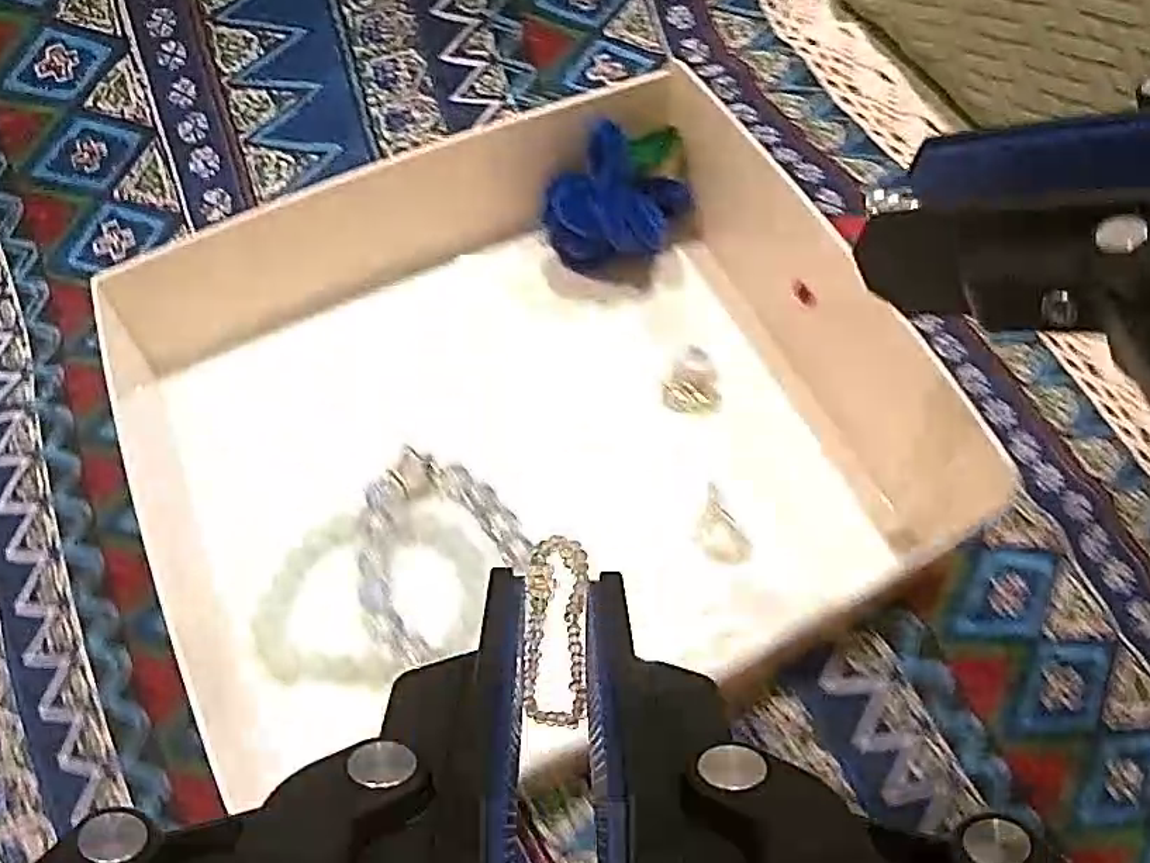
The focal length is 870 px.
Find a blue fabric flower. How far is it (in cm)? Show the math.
Pixel: (608, 213)
Edges: (562, 262), (642, 170)
Apparent size = √((642 − 562)² + (262 − 170)²) = 122 px
Real size ≈ 4.1 cm
Distance from the camera = focal length × real size / apparent size = 870 × 4.1 / 122 = 29.2 cm
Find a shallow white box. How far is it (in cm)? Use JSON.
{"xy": [390, 309], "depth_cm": 28.8}
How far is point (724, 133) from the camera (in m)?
0.259
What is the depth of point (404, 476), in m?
0.255
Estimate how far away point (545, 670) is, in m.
0.125
